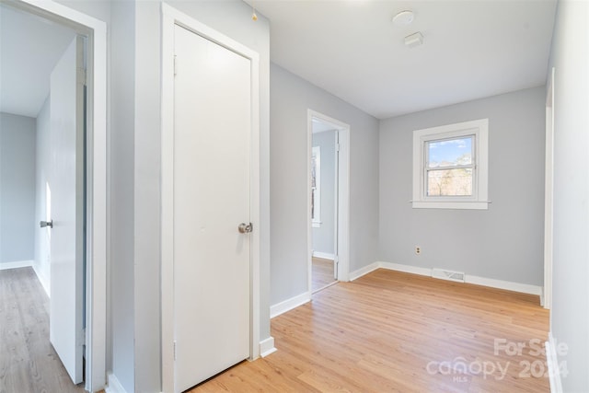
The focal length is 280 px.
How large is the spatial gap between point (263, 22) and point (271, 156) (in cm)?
114

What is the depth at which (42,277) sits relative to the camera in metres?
3.85

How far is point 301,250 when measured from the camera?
3.15 meters

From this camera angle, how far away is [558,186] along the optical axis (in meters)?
1.75

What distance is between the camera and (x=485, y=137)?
12.3 ft

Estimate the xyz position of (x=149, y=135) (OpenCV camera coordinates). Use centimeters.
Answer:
(-77, -32, 149)

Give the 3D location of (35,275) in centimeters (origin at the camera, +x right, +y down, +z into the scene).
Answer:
(-385, 118, 415)

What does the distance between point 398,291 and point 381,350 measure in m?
1.53

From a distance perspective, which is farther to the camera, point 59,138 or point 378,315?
point 378,315

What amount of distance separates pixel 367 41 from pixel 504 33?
1096 mm

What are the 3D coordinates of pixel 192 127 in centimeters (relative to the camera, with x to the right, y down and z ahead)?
(-61, -41, 167)

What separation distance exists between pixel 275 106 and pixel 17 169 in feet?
15.5

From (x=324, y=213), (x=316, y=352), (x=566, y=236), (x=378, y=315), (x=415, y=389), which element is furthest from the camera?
(x=324, y=213)

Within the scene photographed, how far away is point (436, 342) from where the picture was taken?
7.52 feet

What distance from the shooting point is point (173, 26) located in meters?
1.57

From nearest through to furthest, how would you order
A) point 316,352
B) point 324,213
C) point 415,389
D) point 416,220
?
point 415,389 → point 316,352 → point 416,220 → point 324,213

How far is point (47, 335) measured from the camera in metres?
2.36

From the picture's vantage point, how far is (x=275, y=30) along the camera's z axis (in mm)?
2287

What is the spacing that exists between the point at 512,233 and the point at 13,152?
295 inches

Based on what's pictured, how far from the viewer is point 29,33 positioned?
7.29 ft

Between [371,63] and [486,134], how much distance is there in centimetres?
209

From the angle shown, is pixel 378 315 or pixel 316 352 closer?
pixel 316 352

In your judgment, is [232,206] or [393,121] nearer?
[232,206]
